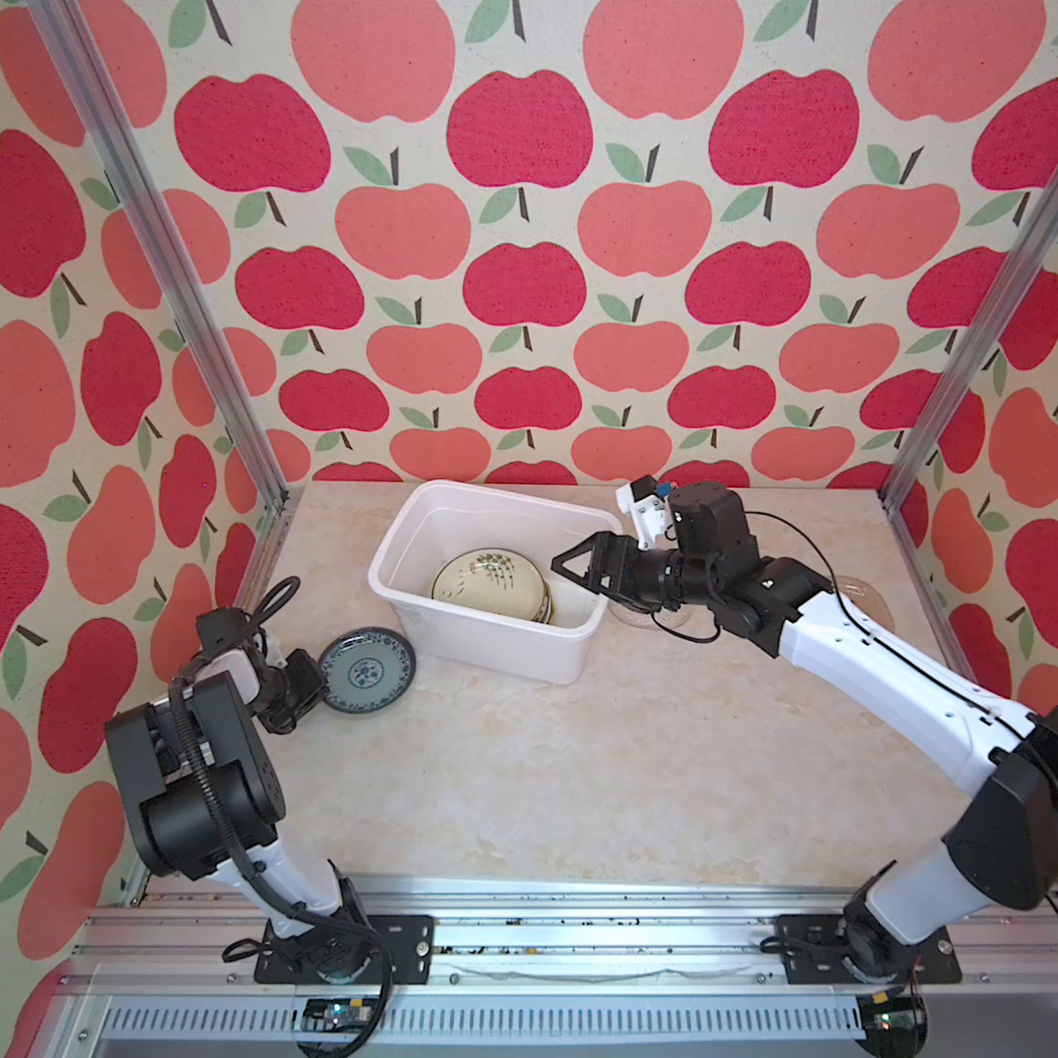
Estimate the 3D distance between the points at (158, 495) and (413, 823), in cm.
57.8
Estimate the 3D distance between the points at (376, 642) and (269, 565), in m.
0.291
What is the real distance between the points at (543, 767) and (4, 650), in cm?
62.9
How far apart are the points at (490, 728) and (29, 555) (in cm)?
58.6
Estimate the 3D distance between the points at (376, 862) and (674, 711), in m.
0.453
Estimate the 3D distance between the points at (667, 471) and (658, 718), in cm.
50.2
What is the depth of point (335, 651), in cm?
100.3
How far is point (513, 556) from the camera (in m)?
1.058
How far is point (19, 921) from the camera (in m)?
0.676
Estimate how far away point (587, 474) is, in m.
1.256
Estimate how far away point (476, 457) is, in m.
1.214
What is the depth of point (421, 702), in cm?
96.7
